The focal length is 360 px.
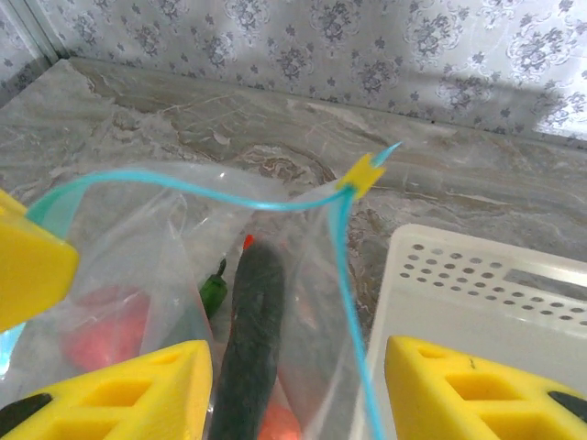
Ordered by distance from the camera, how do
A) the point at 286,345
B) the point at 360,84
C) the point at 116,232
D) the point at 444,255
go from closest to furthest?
1. the point at 444,255
2. the point at 286,345
3. the point at 116,232
4. the point at 360,84

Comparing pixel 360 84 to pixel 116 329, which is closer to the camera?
pixel 116 329

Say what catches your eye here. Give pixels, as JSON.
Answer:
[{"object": "dark vegetable", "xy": [252, 321]}]

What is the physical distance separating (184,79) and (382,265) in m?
0.409

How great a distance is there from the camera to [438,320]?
31.8 cm

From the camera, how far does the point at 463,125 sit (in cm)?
48.9

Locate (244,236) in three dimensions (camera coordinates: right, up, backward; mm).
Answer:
(-53, -17, -375)

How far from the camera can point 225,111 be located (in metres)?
0.494

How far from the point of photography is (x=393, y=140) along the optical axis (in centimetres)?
45.4

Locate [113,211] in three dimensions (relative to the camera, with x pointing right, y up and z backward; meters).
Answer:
(-0.204, 0.010, -0.400)

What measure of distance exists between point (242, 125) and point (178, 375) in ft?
1.433

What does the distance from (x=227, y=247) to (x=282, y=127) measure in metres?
0.191

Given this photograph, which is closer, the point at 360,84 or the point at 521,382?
the point at 521,382

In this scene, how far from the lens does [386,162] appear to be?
1.418 ft

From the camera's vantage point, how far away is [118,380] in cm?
7.1

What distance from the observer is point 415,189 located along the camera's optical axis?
0.408 meters

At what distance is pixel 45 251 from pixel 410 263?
0.272 metres

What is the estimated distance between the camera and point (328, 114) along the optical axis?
48.6 cm
